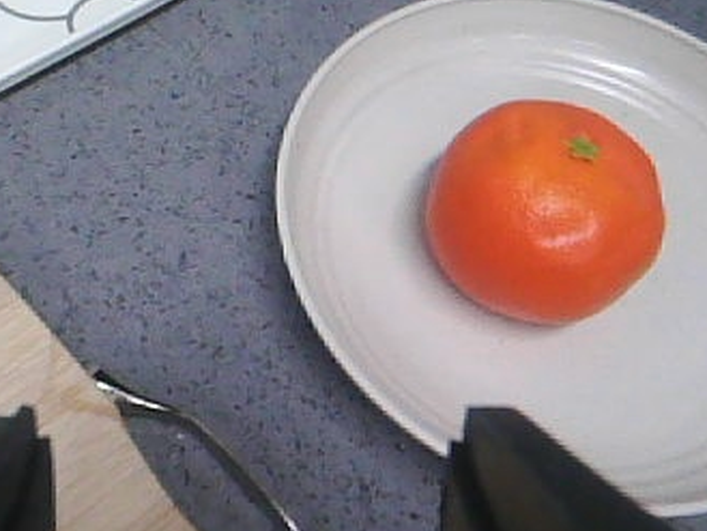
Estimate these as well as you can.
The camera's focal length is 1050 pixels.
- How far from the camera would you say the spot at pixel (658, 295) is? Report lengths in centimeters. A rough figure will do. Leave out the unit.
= 37
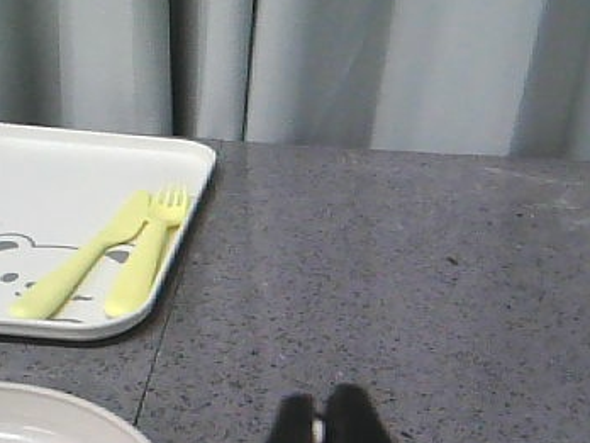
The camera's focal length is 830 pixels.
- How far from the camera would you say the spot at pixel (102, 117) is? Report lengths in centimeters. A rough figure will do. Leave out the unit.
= 71
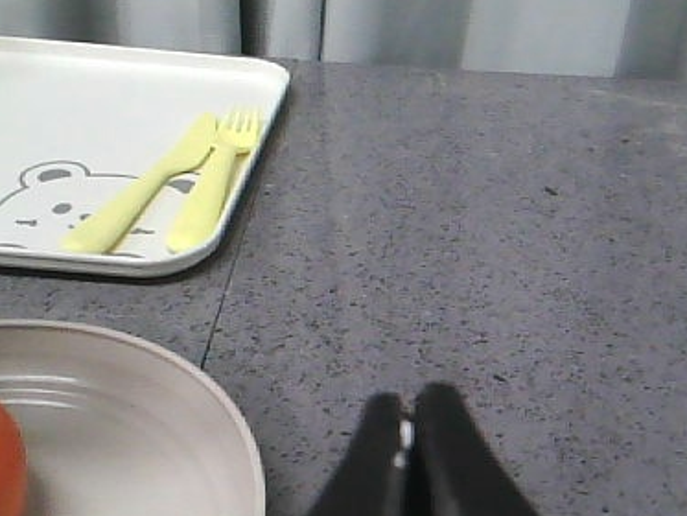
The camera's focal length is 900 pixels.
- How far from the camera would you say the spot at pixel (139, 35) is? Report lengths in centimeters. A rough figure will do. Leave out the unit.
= 71
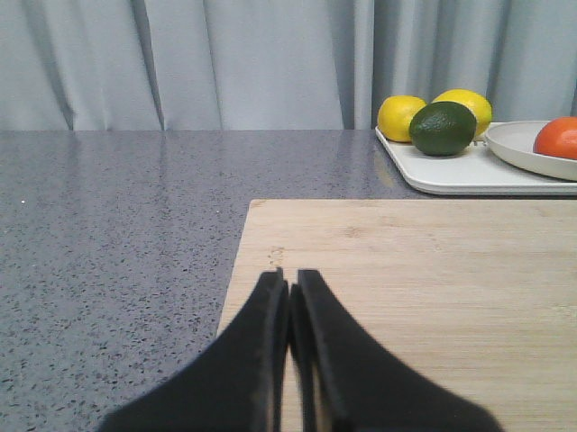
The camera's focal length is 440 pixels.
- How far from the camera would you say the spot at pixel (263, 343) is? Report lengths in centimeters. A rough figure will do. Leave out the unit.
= 8
